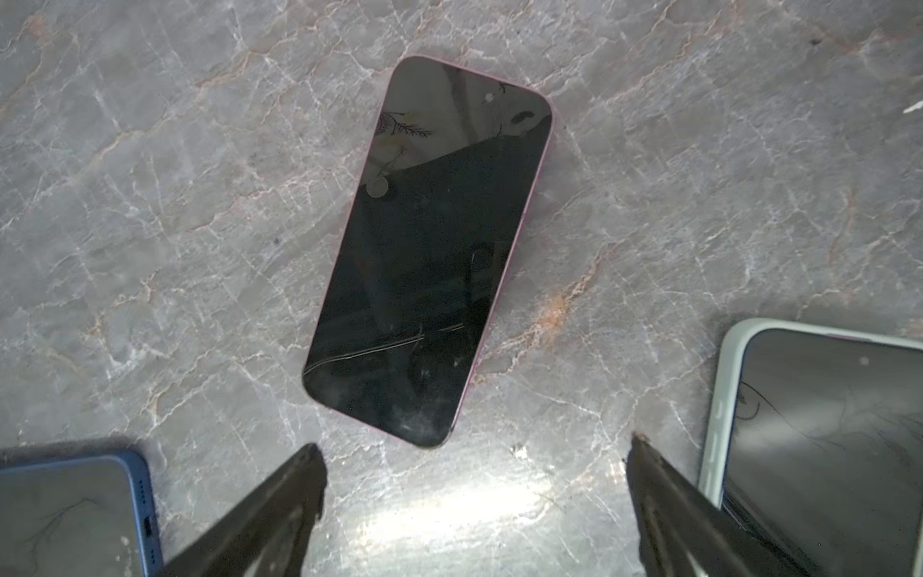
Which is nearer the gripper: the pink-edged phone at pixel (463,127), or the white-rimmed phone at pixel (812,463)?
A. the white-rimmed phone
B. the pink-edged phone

B. the pink-edged phone

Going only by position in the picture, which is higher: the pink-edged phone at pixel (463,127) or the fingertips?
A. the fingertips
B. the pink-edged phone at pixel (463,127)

B. the pink-edged phone at pixel (463,127)

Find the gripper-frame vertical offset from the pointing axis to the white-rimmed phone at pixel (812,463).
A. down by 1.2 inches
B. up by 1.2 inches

A. down by 1.2 inches

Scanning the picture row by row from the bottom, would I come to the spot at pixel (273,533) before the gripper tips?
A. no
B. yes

B. yes

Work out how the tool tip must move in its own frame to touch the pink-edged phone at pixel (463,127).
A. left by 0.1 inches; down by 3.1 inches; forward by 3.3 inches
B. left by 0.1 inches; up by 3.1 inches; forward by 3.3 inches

B. left by 0.1 inches; up by 3.1 inches; forward by 3.3 inches

